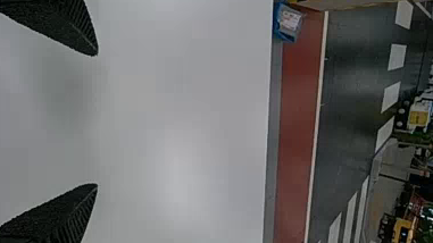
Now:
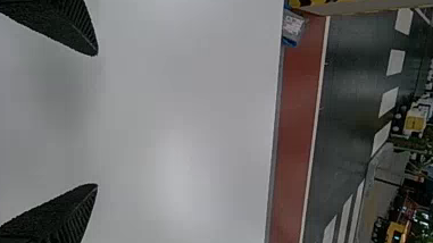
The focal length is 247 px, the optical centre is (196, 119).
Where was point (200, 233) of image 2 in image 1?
[190, 227]
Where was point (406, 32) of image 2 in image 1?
[407, 26]
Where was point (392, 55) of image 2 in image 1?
[393, 49]
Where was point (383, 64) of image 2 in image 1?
[384, 59]
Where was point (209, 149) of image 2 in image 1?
[196, 138]
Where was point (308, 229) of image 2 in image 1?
[313, 228]
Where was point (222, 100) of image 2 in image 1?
[208, 87]
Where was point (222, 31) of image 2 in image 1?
[204, 14]
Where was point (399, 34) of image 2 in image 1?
[400, 28]
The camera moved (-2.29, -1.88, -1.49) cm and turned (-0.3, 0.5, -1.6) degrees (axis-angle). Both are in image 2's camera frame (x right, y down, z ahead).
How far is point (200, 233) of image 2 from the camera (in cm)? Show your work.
Same point in image 1: (190, 227)
Lens distortion: small
Without the rotation = (190, 227) rotated by (0.3, -0.5, 1.6) degrees = (185, 225)
Disparity in x = 185 - 200 = -15 px
Pixels from centre = 185 - 196 = -11 px
Depth = (focal length * move right - pixels from centre * move ahead) / disparity = (247 * (-2.29) - (-11) * (-1.49)) / (-15) = (-565.63 - 16.39) / (-15) = -582.02 / (-15) = 38.8 cm
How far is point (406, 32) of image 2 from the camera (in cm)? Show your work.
Same point in image 1: (407, 26)
Lens distortion: small
Without the rotation = (407, 26) rotated by (0.3, -0.5, 1.6) degrees = (406, 31)
Disparity in y = 31 - 32 = -1 px, too small to triangulate
Estimated depth ≈ 611.6 cm
